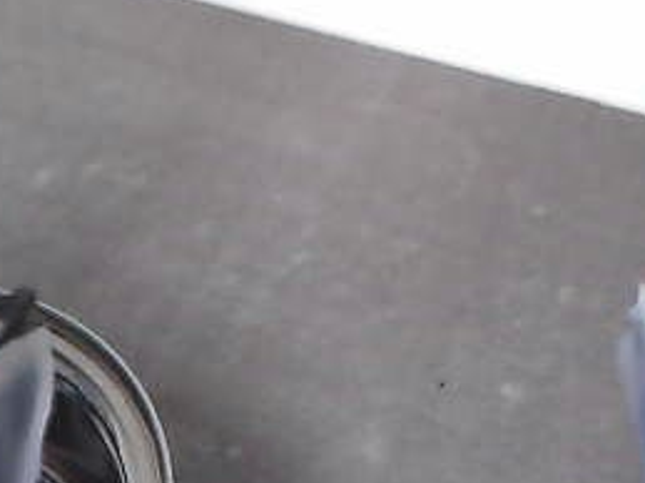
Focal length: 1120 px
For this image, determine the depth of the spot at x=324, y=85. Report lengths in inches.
I'd estimate 32.4 inches.

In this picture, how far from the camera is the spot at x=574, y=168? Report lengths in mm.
Maybe 775 millimeters.

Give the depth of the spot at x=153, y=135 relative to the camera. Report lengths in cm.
Approximately 77.3 centimeters.

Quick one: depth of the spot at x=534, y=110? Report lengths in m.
Roughly 0.815 meters from the viewpoint.

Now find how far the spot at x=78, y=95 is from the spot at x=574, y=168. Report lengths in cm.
Close to 35.4 centimeters.

